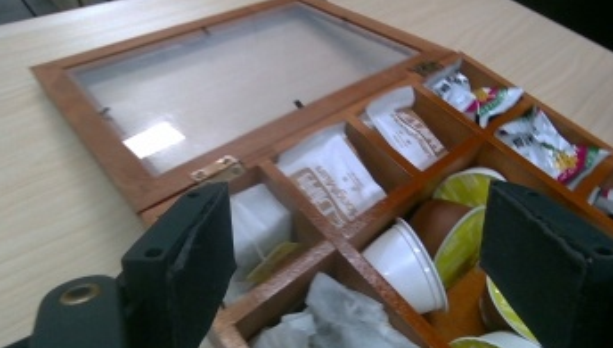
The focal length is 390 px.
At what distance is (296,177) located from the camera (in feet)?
0.693

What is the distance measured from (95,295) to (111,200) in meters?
0.198

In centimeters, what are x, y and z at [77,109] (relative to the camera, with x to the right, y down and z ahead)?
(-14.3, -4.0, 24.5)

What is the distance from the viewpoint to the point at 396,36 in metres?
0.325

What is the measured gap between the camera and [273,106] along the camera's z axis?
291mm

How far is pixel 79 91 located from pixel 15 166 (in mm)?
62

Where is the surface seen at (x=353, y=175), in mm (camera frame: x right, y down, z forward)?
(28, 1, 224)

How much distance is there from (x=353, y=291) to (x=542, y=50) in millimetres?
396

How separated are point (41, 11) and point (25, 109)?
150.4 cm

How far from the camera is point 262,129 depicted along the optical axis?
0.745 feet

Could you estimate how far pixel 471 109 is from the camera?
0.261 meters

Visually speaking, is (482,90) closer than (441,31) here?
Yes

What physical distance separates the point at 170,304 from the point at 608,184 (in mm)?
288

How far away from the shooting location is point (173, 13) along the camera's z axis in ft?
1.266

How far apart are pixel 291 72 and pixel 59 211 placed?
192 mm

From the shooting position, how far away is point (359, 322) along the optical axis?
0.158m

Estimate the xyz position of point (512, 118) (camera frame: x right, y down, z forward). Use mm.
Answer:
(138, -37, 254)

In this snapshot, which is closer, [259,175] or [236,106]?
[259,175]

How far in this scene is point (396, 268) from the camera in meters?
0.179

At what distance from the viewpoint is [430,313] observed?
8.34 inches

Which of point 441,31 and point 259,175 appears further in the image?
point 441,31

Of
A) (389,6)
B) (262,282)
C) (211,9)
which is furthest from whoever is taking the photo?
(389,6)

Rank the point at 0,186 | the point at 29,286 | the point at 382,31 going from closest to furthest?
the point at 29,286 → the point at 0,186 → the point at 382,31
